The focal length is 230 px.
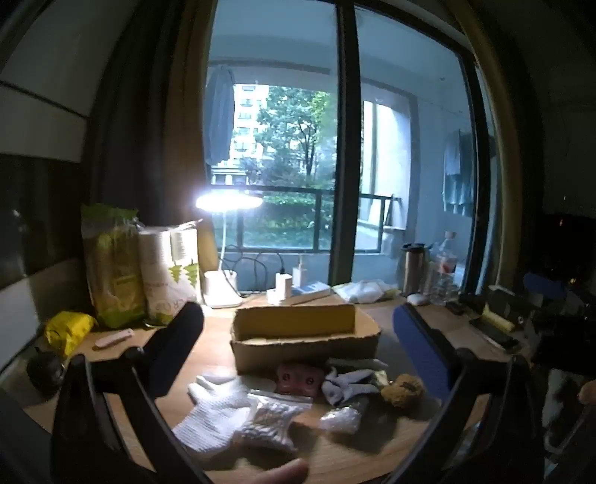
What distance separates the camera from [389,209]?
7.922 ft

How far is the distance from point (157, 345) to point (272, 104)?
2.874 feet

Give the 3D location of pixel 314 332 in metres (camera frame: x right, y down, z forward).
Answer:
(0.042, 0.200, 0.465)

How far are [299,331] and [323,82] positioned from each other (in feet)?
2.900

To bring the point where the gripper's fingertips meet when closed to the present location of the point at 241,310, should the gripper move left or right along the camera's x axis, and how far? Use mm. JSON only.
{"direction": "left", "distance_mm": 109}

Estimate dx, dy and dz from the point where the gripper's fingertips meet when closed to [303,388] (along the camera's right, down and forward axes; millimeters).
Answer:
(12, 189, 161)

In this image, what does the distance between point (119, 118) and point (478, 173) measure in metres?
1.534

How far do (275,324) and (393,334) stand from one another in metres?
0.274

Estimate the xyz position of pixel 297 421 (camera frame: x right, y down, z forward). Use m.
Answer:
(0.003, 0.247, 0.238)

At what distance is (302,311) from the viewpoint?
463 mm

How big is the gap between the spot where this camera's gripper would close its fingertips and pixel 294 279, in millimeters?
579

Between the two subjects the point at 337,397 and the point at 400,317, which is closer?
the point at 400,317

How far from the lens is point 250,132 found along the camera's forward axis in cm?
76.0

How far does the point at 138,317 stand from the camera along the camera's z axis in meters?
0.413

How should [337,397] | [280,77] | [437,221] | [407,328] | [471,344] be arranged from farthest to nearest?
[437,221]
[280,77]
[471,344]
[337,397]
[407,328]

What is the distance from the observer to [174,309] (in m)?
0.441

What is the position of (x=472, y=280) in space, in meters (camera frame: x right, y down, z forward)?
(1.008, 0.228, 0.997)

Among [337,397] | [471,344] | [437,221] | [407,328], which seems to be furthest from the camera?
[437,221]

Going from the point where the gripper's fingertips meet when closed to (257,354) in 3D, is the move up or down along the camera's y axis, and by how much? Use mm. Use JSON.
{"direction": "down", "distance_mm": 145}

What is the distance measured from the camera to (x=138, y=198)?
0.498m

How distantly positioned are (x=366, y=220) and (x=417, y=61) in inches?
70.44

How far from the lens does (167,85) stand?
442 mm

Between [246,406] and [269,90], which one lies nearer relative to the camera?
[246,406]

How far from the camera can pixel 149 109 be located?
443mm

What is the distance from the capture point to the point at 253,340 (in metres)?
0.426

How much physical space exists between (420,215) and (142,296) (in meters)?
2.561

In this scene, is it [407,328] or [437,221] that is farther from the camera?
[437,221]
